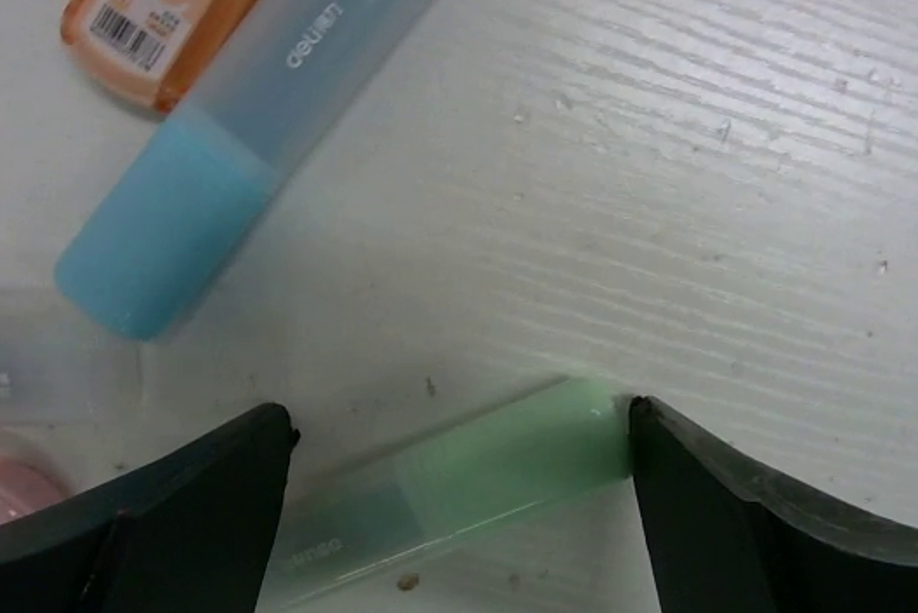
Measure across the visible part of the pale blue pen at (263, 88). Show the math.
Actual size ≈ 2.3 cm
Edge pixels: (220, 54), (321, 134)
Size in pixels = √((321 − 220)² + (134 − 54)²) = 129 px
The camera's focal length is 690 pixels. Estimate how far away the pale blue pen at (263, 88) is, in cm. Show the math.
Depth = focal length × actual size / size in pixels = 690 × 2.3 / 129 = 12.3 cm
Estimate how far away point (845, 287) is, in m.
0.142
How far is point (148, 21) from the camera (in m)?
0.125
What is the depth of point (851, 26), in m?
0.133
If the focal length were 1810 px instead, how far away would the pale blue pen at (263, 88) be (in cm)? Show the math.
Depth = focal length × actual size / size in pixels = 1810 × 2.3 / 129 = 32.3 cm
